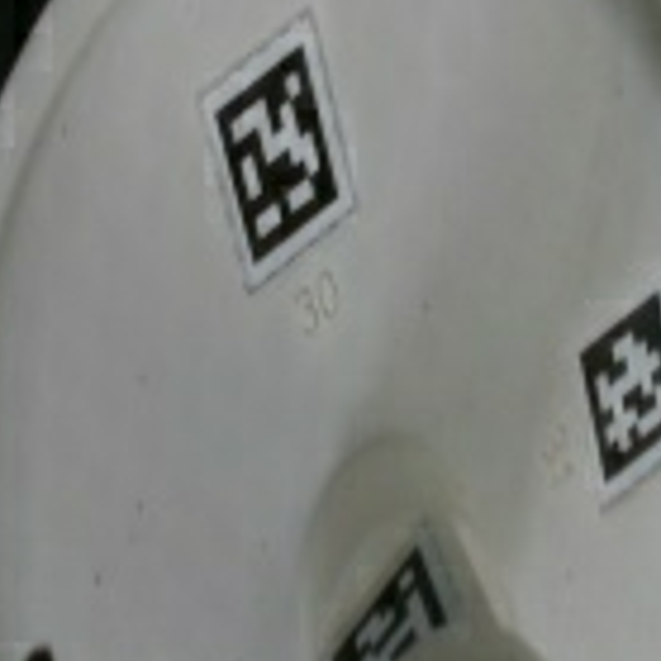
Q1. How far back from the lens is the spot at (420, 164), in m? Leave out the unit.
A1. 0.160

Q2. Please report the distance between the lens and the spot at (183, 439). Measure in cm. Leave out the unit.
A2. 16.0

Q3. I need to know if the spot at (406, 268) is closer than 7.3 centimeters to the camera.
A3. No

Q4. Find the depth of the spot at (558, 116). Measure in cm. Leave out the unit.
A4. 16.2

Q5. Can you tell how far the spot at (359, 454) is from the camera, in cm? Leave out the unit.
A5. 16.5

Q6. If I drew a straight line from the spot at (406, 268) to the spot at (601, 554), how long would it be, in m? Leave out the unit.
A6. 0.062

